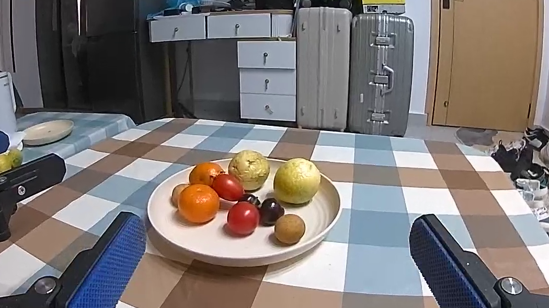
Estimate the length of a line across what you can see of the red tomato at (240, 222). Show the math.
True size ≈ 3.3 cm
Opposite edges: (235, 234), (250, 203)
Apparent size = √((250 − 235)² + (234 − 203)²) = 34 px
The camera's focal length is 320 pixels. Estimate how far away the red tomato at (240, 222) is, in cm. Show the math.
Depth = focal length × true size ÷ apparent size = 320 × 3.3 ÷ 34 = 31.1 cm
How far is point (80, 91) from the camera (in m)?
2.305
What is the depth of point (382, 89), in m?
1.687
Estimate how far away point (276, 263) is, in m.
0.261
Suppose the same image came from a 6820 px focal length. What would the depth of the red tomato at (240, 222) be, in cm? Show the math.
Depth = focal length × true size ÷ apparent size = 6820 × 3.3 ÷ 34 = 661.9 cm
